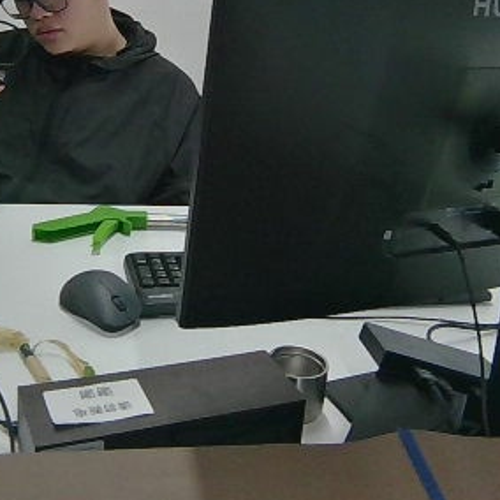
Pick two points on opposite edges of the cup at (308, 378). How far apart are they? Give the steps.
True size ≈ 6.0 cm
Endpoints: (292, 345), (322, 406)
Size in the image = √((322 - 292)² + (406 - 345)²) = 68 px
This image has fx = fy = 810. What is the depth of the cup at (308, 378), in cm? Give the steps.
Distance = focal length × true size / size in the image = 810 × 6.0 / 68 = 71.5 cm
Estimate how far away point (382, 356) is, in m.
0.760
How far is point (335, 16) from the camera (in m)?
0.585
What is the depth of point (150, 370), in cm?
70.3
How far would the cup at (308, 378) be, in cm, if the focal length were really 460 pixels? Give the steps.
Distance = focal length × true size / size in the image = 460 × 6.0 / 68 = 40.6 cm
